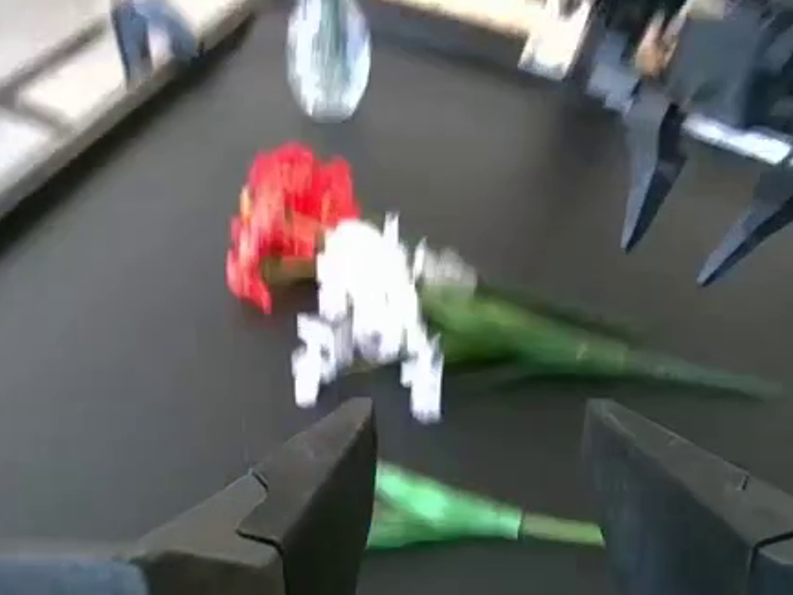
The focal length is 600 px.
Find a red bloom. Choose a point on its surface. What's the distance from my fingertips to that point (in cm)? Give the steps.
Where the fingertips would meet: at (488, 431), depth ≈ 11.0 cm
Red bloom: at (296, 193), depth ≈ 40.5 cm
Forward = object depth − fingertip depth = 40.5 − 11.0 = 29.5 cm
Right of the fingertips ≈ -10.3 cm
Down from the fingertips ≈ -11.0 cm
Straight-line distance = √(forward² + right² + down²) = √(29.5² + (-10.3)² + (-11.0)²) = 33.1 cm
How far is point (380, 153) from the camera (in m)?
0.52
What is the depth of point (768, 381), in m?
0.42
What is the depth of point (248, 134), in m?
0.51
